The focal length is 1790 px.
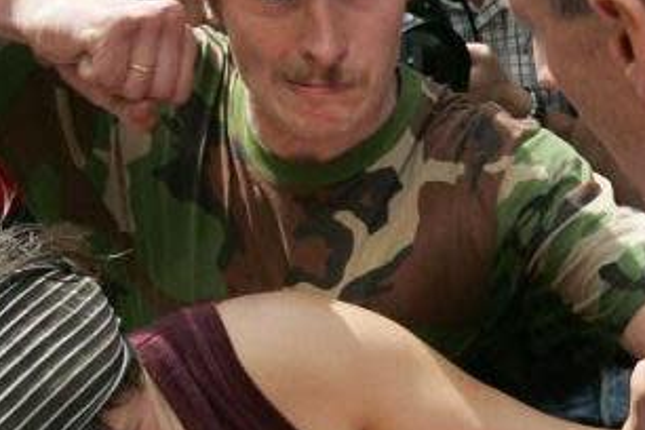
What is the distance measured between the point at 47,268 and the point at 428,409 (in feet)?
1.48

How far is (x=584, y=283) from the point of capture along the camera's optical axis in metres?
2.13

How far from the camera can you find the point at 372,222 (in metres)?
2.23

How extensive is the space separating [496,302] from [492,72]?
0.55 m

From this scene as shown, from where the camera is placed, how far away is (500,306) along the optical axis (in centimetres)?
225

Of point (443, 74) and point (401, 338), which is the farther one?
point (443, 74)

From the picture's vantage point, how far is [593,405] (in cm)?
246

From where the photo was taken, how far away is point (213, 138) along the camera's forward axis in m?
2.38

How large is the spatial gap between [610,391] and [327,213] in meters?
0.50

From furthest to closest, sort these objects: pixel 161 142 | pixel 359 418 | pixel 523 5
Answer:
pixel 161 142 > pixel 359 418 > pixel 523 5

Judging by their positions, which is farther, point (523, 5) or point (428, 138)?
point (428, 138)

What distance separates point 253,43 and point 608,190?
50 centimetres

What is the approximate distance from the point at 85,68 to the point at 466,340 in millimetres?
592

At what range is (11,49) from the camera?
7.75 feet

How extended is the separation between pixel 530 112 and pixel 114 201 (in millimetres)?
698

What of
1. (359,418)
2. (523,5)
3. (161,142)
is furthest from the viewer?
(161,142)

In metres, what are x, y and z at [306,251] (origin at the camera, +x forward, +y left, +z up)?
(2.25, 0.02, -0.05)

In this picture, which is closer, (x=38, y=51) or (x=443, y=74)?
(x=38, y=51)

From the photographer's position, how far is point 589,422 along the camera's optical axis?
97.5 inches

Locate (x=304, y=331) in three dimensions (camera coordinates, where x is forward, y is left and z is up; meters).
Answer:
(1.94, 0.02, -0.13)

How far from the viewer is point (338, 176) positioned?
2.25 meters

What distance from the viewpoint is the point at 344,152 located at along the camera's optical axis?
2.26 metres

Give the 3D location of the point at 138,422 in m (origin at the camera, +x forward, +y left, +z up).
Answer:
(1.82, 0.18, -0.21)
